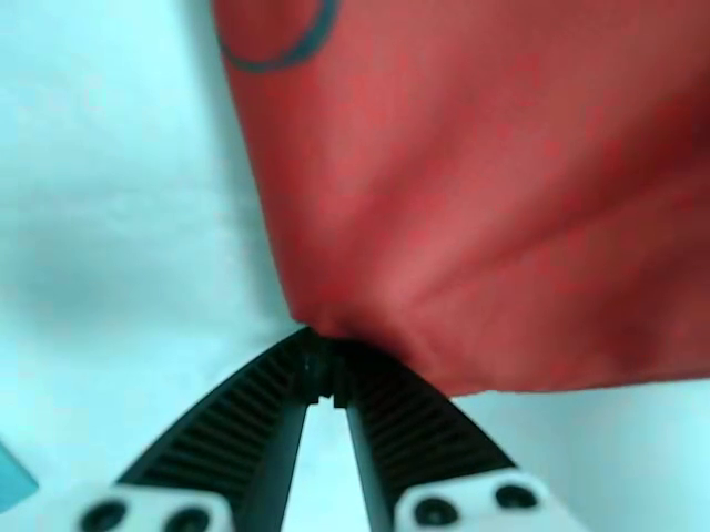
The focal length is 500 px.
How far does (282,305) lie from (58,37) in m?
0.078

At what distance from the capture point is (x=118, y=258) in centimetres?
12.6

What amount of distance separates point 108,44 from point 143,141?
0.068 feet

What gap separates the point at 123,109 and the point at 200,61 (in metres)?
0.021

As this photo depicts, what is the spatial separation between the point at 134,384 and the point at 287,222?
2.62 inches

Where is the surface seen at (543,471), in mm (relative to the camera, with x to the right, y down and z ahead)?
(58, 63, 155)

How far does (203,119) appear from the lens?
0.371 feet

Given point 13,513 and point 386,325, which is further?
point 13,513

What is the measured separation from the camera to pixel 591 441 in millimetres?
150

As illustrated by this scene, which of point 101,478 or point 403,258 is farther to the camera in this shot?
point 101,478

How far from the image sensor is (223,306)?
5.19 inches

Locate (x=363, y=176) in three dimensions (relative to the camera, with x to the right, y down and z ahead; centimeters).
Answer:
(0.2, -2.1, 11.6)

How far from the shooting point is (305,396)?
117 millimetres

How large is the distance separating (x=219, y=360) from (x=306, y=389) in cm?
3.4

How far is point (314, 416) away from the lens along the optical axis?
14.7 centimetres

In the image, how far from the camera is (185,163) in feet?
0.383

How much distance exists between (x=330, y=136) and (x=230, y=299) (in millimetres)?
50

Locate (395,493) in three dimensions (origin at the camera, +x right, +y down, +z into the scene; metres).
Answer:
(0.006, 0.035, 0.078)

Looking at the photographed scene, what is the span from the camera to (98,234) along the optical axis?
124 millimetres

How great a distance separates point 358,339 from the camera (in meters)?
0.127

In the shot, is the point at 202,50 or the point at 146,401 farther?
the point at 146,401
